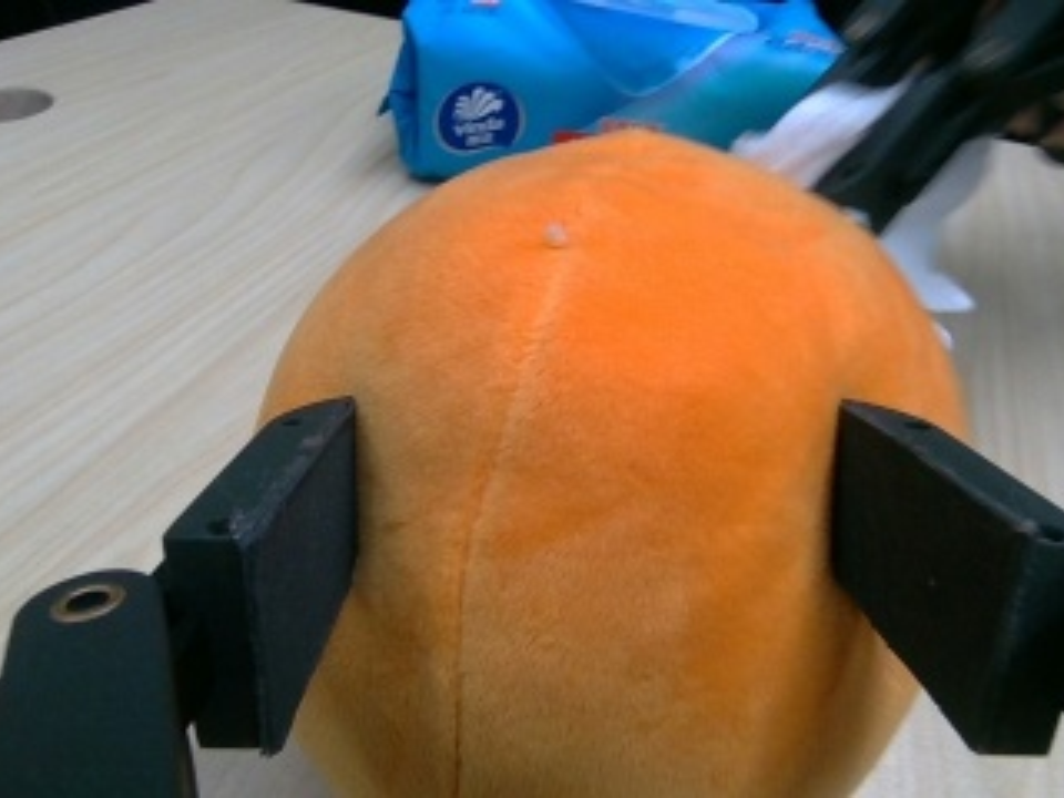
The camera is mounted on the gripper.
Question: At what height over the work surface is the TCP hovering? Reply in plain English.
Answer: The fingertips are 0.07 metres off the work surface.

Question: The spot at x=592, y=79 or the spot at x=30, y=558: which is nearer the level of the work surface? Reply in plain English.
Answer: Of the spot at x=592, y=79 and the spot at x=30, y=558, the spot at x=30, y=558 is lower.

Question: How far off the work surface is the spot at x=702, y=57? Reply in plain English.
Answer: Measured up from the work surface, the spot at x=702, y=57 is at 0.06 metres.

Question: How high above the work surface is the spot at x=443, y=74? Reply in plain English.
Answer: The spot at x=443, y=74 is 0.05 metres above the work surface.

